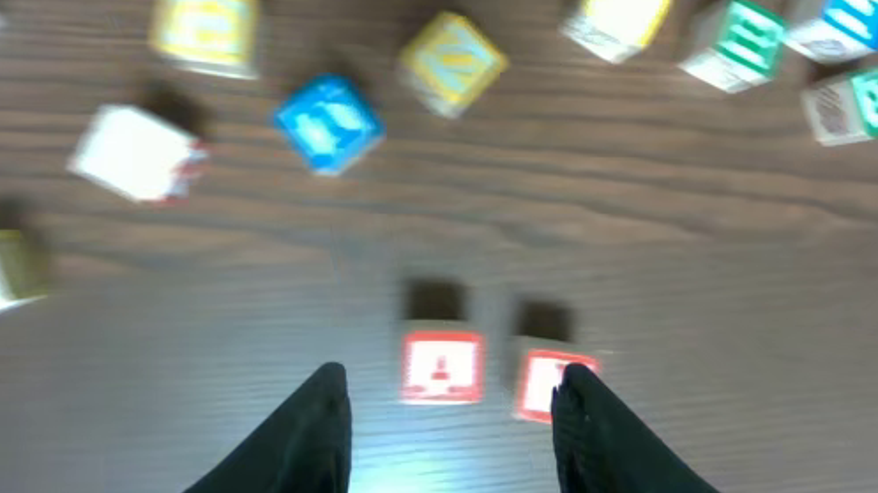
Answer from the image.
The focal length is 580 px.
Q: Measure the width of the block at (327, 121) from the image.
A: 3.3 centimeters
